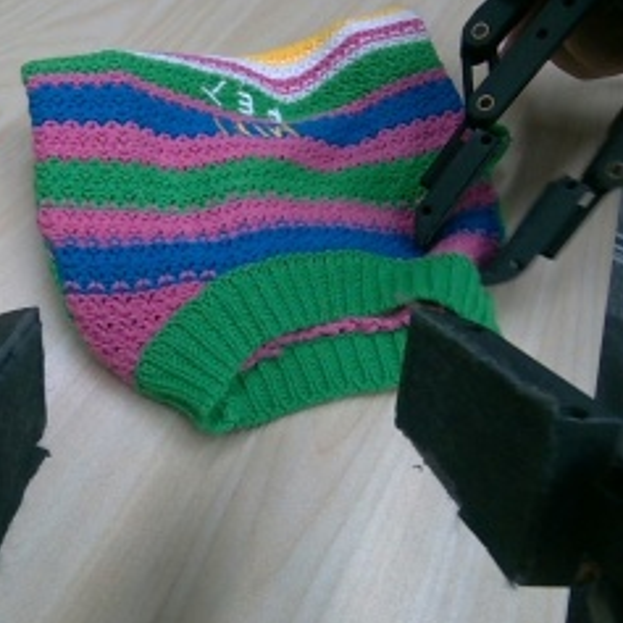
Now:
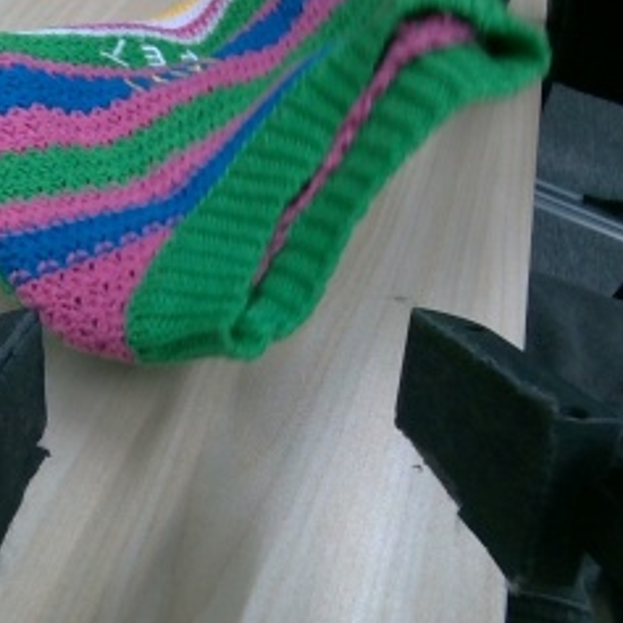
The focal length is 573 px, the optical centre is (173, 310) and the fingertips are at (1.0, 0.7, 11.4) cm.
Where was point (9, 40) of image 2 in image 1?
[125, 60]
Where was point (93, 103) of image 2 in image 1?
[181, 131]
